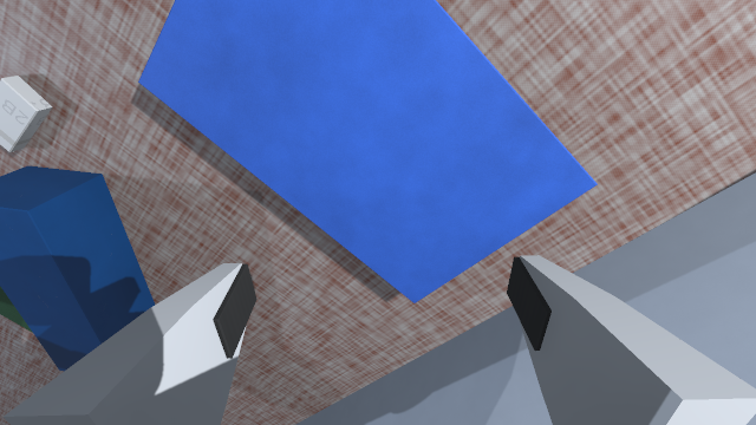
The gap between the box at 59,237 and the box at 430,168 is 11.4 centimetres.
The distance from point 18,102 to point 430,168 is 29.9 centimetres.
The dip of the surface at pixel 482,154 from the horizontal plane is 0 deg.
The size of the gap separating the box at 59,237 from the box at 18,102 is 1.6 centimetres.
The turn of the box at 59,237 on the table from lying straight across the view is 88 deg.
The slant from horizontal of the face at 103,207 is 90 deg.
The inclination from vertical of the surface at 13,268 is 90 deg.
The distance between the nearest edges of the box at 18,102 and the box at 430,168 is 10.3 centimetres.
